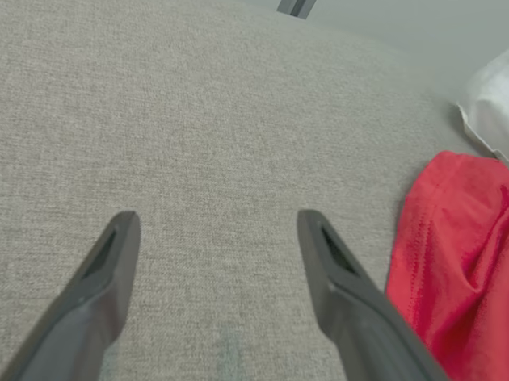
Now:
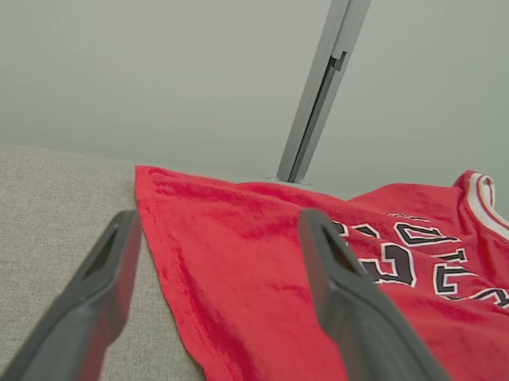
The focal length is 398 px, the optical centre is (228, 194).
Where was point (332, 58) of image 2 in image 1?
out of view
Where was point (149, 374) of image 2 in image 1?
[184, 242]
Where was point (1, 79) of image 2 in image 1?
out of view
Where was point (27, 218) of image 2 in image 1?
out of view
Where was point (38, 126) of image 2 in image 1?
out of view
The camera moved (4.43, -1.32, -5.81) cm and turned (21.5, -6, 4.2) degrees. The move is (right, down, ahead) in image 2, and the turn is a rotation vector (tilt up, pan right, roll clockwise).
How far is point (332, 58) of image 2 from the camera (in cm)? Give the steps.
Same point in image 1: out of view, so can't triangulate
Estimated depth ~ 71.5 cm
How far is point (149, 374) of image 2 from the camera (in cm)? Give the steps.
Same point in image 1: (184, 242)
Lens distortion: small
Corrected for the turn = (184, 242) rotated by (-21.5, 6, -4.2) degrees = (233, 410)
Shift in x = 233 - 149 = 84 px
Pixels from centre = 233 - 228 = 5 px
Depth = (focal length * move right - pixels from centre * move ahead) / shift = (398 * 4.43 - 5 * (-5.81)) / 84 = (1763.14 - (-29.05)) / 84 = 1792.19 / 84 = 21.3 cm
